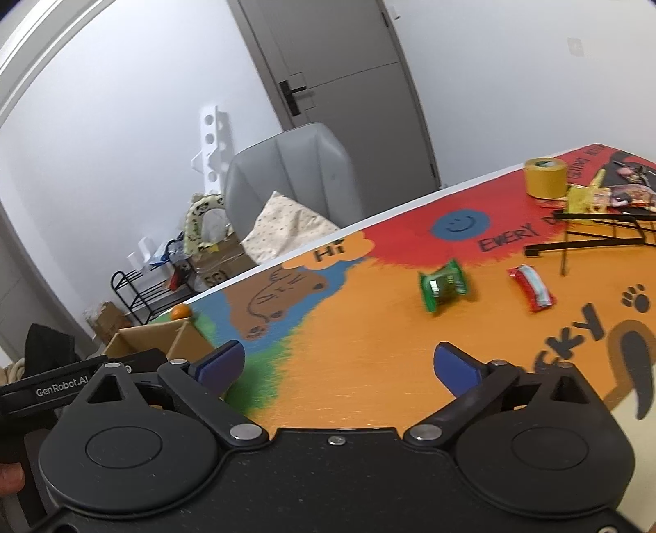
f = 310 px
1. Distance of the table mat seen at 369,349 from the lens?
Close to 13 in.
2. Is point 545,161 nearer to the camera than the red packet seen at 531,289, or the other way round?
The red packet seen at 531,289 sits closer.
3. Which one is less deep in the scene, point 447,105 or the green packet seen at 443,287?
The green packet seen at 443,287 is closer to the camera.
4. What's the extra depth of point 263,87 beyond point 396,331?
Around 49 in deeper.
